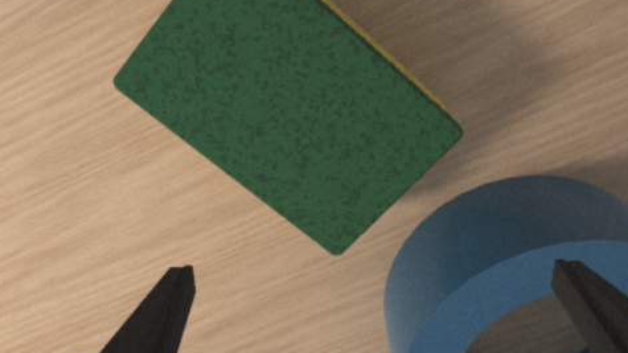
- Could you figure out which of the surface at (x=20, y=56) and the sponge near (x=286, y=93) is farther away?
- The surface at (x=20, y=56)
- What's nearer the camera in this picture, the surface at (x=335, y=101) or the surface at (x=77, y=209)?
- The surface at (x=335, y=101)
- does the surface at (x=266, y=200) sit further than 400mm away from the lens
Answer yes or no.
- No
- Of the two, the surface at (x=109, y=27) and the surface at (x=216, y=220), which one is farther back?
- The surface at (x=216, y=220)
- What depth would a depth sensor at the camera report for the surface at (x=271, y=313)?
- 234mm
